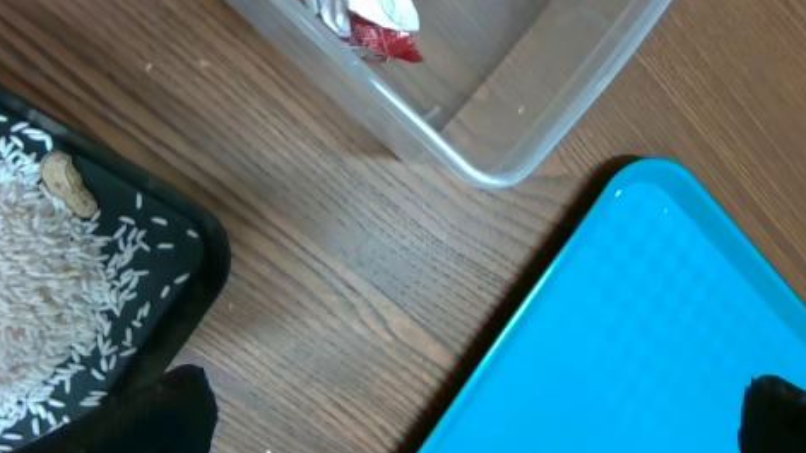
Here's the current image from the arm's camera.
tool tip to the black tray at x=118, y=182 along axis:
137 millimetres
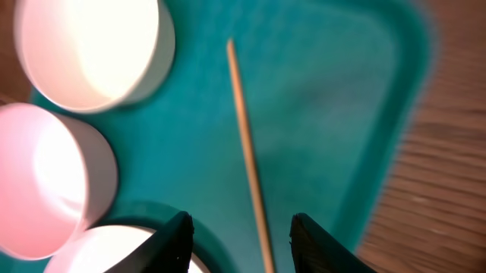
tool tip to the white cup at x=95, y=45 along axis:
155 millimetres
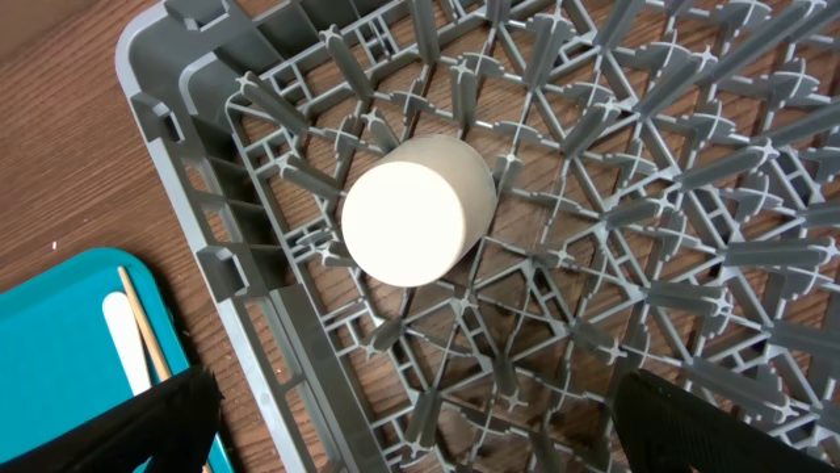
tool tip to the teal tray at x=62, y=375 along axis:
183 millimetres
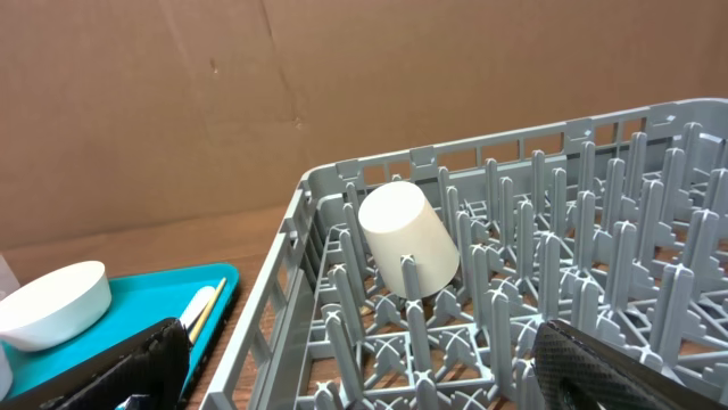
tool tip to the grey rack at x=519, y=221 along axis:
218 millimetres
